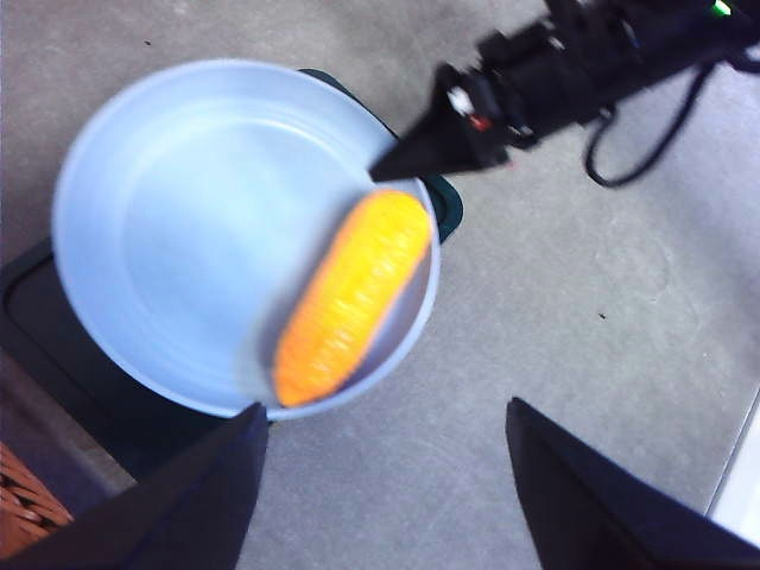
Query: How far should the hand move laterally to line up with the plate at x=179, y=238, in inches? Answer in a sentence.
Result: Measured sideways from the fingers, the position of the plate at x=179, y=238 is 4.5 in to the left.
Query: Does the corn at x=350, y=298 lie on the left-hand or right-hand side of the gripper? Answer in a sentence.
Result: In this image, the corn at x=350, y=298 sits on the gripper's left.
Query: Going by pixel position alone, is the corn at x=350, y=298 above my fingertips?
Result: Yes.
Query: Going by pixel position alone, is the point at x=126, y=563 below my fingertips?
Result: Yes.
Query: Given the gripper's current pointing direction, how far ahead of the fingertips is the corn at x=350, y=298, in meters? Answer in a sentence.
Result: The forward offset of the corn at x=350, y=298 from the gripper's fingertips along the tool axis is 0.149 m.
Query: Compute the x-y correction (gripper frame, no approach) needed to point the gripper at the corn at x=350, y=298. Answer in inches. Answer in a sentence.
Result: It's 0.8 in to the left and 1.2 in down in the gripper's frame.
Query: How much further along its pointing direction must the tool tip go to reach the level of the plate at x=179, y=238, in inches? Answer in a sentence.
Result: Measured along the approach axis, the fingertips are short of the plate at x=179, y=238 by 7.1 in.
